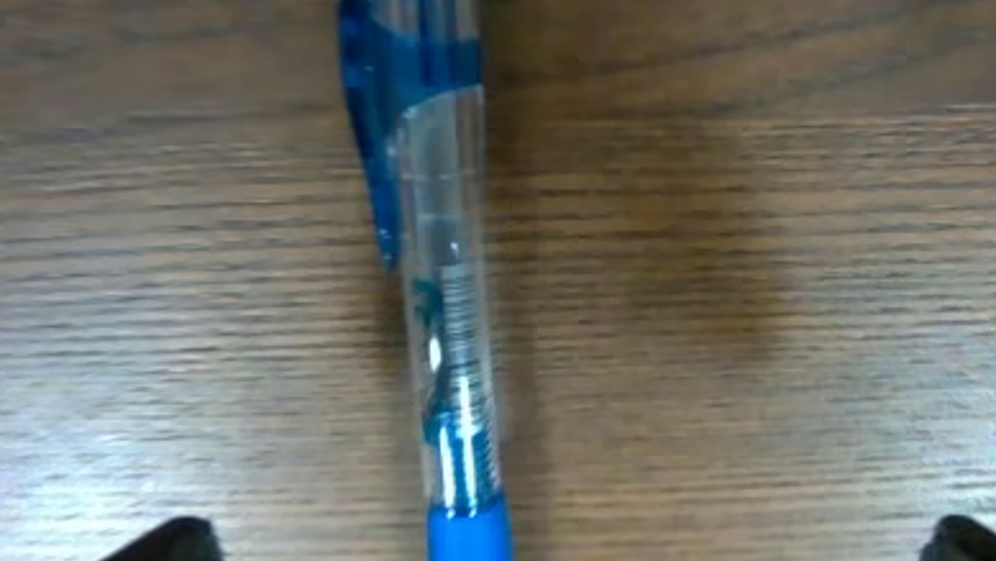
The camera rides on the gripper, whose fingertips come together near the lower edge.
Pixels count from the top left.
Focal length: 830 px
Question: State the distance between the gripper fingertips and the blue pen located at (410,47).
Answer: 6.0 centimeters

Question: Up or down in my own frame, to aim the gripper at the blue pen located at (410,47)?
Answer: up

